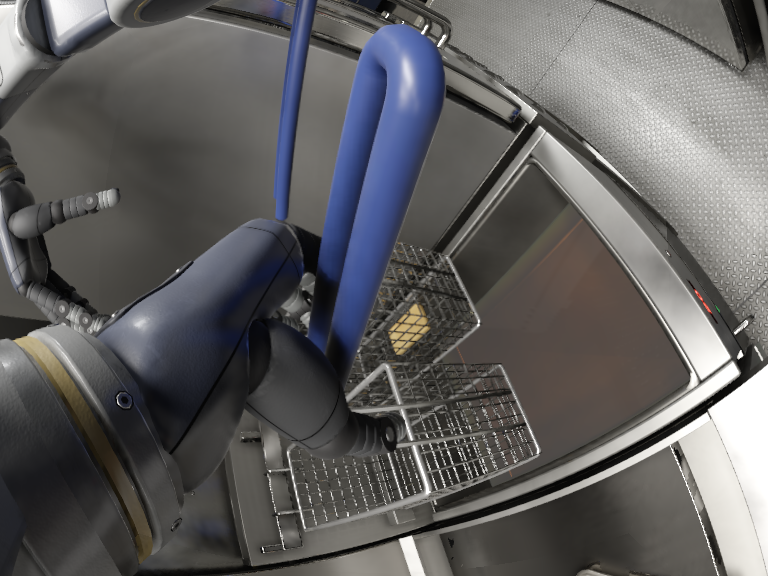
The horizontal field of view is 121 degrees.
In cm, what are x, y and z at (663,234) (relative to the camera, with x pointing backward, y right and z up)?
(-52.1, 51.0, 9.8)

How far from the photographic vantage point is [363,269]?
0.320 ft

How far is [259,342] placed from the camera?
0.094 m

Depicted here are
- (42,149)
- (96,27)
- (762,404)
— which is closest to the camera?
(96,27)

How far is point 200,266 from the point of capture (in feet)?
0.320

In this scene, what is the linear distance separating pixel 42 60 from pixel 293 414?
0.914ft

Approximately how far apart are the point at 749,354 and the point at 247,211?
3.199 ft

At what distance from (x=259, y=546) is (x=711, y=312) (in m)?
0.730

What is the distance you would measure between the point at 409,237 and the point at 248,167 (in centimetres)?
30.9

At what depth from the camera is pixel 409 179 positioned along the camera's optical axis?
0.254 ft

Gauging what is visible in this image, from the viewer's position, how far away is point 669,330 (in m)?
0.317

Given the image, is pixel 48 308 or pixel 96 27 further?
pixel 48 308

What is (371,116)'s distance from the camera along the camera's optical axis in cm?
9.0

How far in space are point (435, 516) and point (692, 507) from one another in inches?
18.33

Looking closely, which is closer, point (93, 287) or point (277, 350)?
point (277, 350)

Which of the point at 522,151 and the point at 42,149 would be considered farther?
the point at 522,151

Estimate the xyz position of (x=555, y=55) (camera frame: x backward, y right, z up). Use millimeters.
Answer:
(-1443, 875, 1187)

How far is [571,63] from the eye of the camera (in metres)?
1.366

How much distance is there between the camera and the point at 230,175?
438 millimetres

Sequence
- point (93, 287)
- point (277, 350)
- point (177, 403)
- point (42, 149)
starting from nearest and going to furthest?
1. point (177, 403)
2. point (277, 350)
3. point (42, 149)
4. point (93, 287)

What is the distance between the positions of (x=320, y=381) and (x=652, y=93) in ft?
5.444

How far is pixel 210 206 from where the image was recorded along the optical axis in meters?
0.464

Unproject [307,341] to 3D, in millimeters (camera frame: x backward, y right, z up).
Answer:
(-106, -23, -16)
